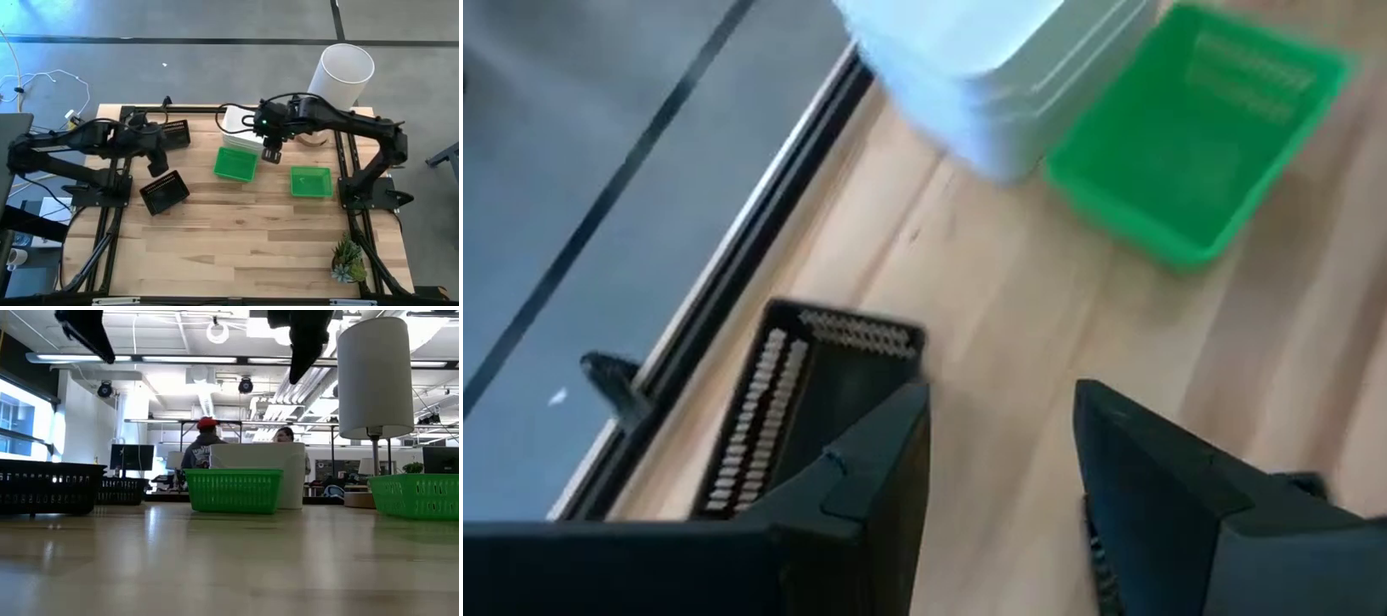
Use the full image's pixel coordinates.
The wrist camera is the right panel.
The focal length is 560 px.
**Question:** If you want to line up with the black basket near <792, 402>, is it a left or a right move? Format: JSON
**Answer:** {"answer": "left"}

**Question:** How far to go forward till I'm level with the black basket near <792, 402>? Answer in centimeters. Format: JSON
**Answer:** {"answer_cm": 24.0}

